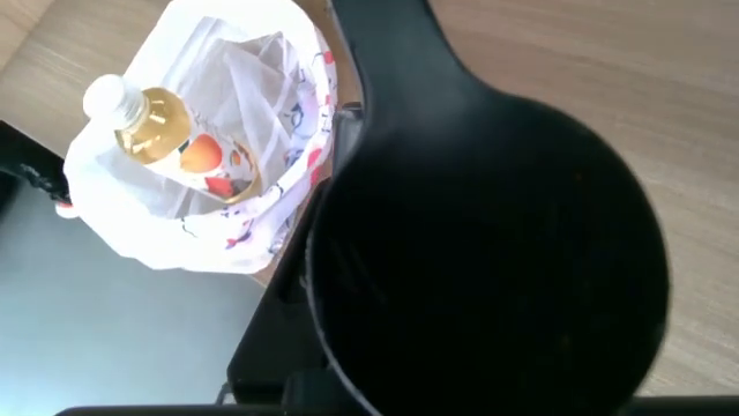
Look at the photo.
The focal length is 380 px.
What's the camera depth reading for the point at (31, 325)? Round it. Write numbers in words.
one hundred thirty-three centimetres
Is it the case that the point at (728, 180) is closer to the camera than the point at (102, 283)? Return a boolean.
true
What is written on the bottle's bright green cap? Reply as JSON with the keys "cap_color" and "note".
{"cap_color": "white", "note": "The cap is white, not green, and no writing can be made out on it."}
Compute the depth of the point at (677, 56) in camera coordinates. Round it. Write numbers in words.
thirty-six centimetres
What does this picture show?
A large black rounded object with a handle-like neck fills much of the view, with a bottle in a white patterned bag behind it and a wood-grain surface around them.
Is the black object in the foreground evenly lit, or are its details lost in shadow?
Mostly lost in shadow
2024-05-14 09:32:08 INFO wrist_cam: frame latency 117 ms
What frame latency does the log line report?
117 ms
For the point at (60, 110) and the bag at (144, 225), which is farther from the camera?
the point at (60, 110)
